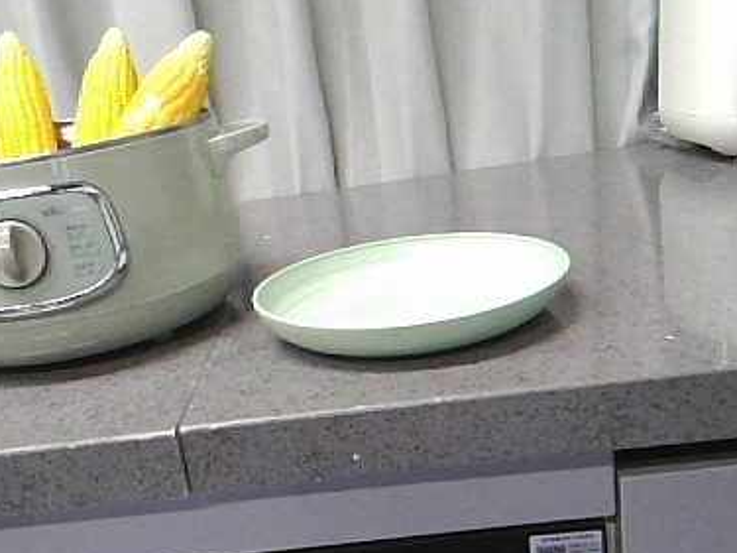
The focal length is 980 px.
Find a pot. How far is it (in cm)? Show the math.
Position in the image: (38, 243)
Opposite edges: (44, 154), (74, 357)
Apparent size = √((74 − 44)² + (357 − 154)²) = 205 px
Actual size ≈ 12.4 cm
Depth = focal length × actual size ÷ apparent size = 980 × 12.4 ÷ 205 = 59.3 cm
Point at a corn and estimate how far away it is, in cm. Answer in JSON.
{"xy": [20, 111], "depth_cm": 72.9}
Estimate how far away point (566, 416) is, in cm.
49.9
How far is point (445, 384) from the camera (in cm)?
51.8
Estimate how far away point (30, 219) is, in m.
0.570
